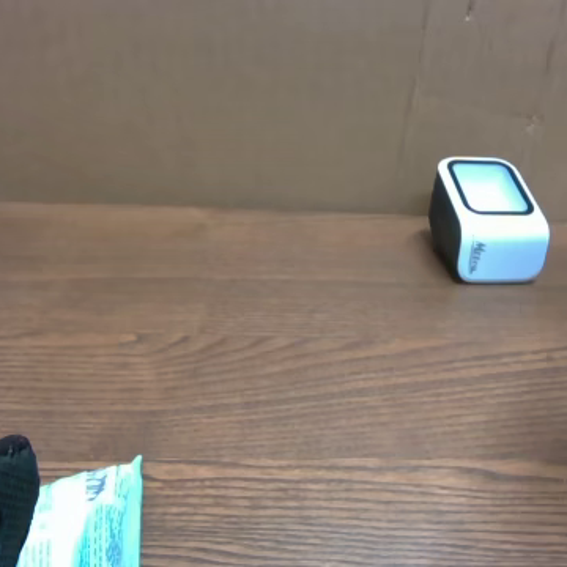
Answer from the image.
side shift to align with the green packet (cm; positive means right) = -9.4
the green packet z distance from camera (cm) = 22.9
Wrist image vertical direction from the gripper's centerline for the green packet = down
